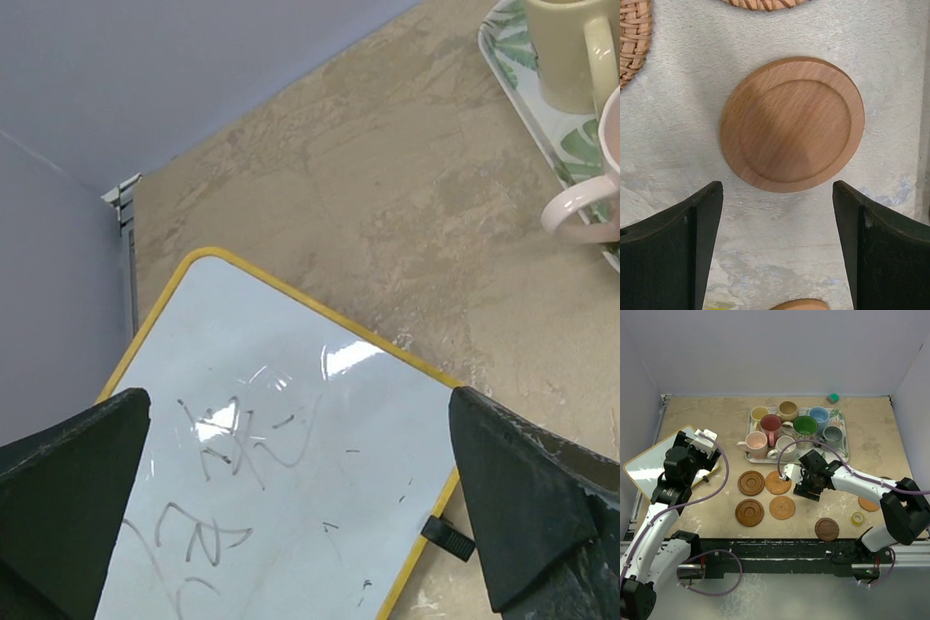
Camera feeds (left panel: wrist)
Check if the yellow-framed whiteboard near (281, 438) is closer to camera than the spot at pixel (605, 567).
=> No
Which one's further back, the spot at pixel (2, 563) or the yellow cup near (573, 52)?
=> The yellow cup near (573, 52)
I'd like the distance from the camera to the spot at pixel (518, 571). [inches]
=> 3.7 inches
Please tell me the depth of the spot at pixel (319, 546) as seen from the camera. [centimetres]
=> 29.1 centimetres
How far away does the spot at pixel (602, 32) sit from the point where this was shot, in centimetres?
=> 28.9 centimetres
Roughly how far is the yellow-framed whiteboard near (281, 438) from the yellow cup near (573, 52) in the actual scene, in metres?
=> 0.309 metres
